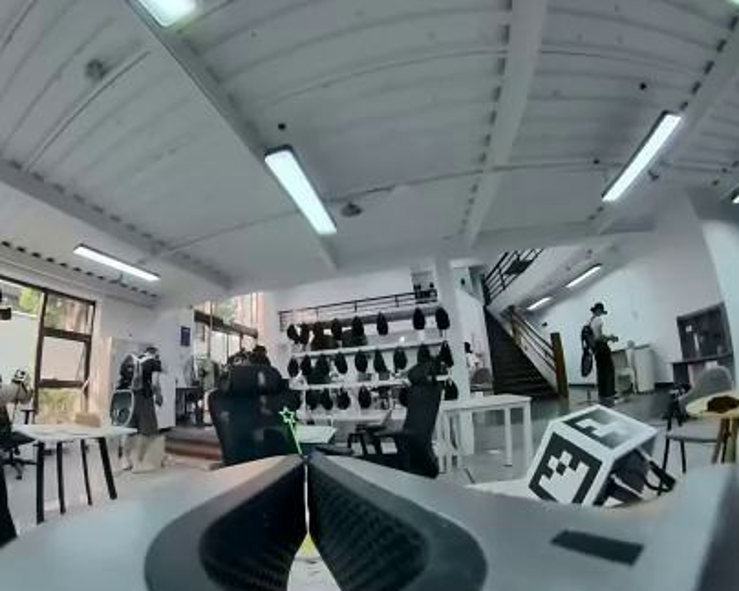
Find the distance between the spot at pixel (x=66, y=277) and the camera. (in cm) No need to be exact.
286
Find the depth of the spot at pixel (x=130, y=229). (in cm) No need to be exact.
263
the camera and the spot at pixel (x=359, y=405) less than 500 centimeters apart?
yes
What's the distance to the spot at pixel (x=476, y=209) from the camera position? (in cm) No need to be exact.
338
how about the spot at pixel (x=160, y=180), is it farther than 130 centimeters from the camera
yes
